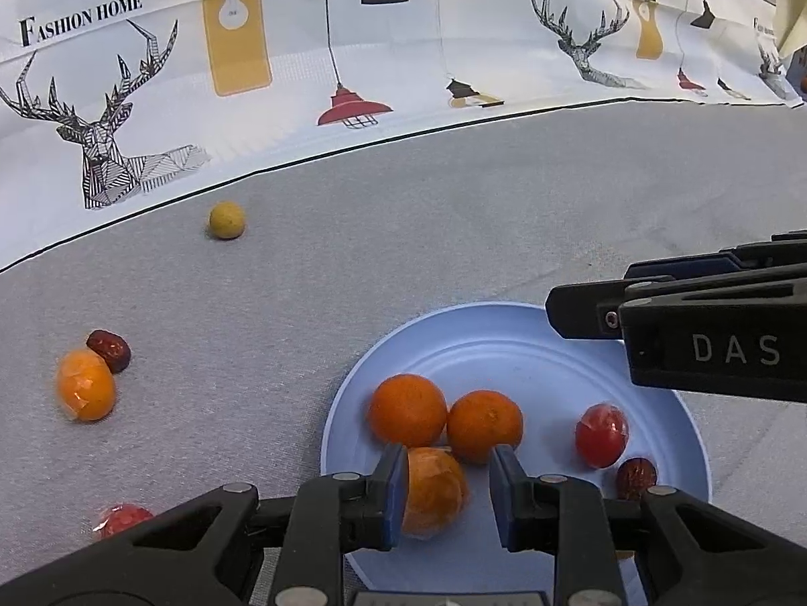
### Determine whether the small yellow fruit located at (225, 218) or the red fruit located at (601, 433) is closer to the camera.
red fruit

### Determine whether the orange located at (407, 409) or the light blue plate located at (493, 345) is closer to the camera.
orange

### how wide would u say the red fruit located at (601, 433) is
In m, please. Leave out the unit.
0.030

